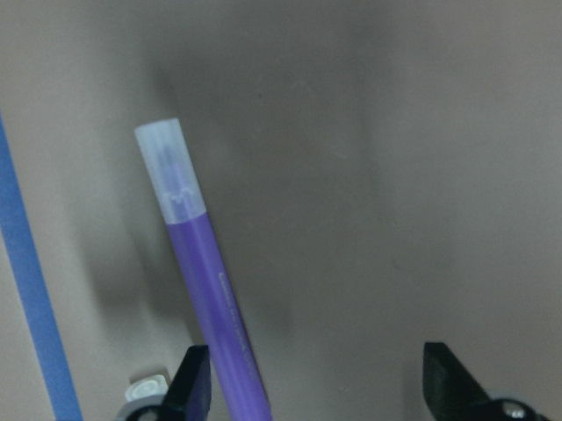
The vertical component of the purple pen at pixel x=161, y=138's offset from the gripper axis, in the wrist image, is 8.5 cm up.
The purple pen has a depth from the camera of 14.6 cm.
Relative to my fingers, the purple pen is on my left.
